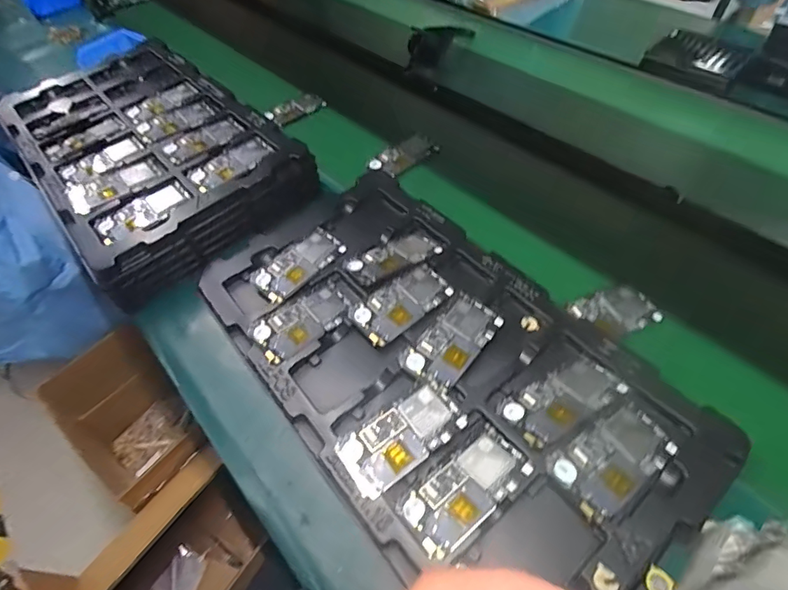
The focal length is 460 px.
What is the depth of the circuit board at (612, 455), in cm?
43.9
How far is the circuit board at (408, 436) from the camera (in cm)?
46.5
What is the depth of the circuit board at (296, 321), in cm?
56.6
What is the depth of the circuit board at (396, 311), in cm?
56.6
